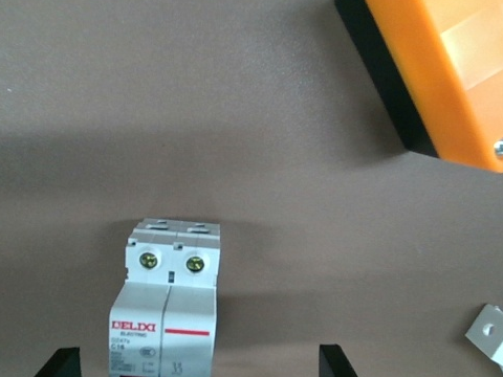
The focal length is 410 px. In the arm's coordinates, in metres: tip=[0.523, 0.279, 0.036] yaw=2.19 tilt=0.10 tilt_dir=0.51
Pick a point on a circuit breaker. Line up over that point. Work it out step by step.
Circuit breaker: pixel (162, 319)
Spot straight below the gripper: (199, 353)
Error right in the picture: about -0.010 m
Error up in the picture: about 0.027 m
Picture right, in the arm's axes = (cos(yaw), sin(yaw)) = (cos(2.19), sin(2.19)) = (-0.580, 0.814)
Picture up, in the arm's axes = (-sin(yaw), cos(yaw)) = (-0.814, -0.580)
Move = error right * picture right + error up * picture up = -0.010 * (-0.580, 0.814) + 0.027 * (-0.814, -0.580) = (-0.016, -0.024) m
Target = tip + move = (0.523, 0.279) + (-0.016, -0.024) = (0.507, 0.255) m
Length of the move = sqrt((-0.016)^2 + (-0.024)^2) = 0.029 m
Already lined up (within 0.02 m)? 0.029 >= 0.02, so no
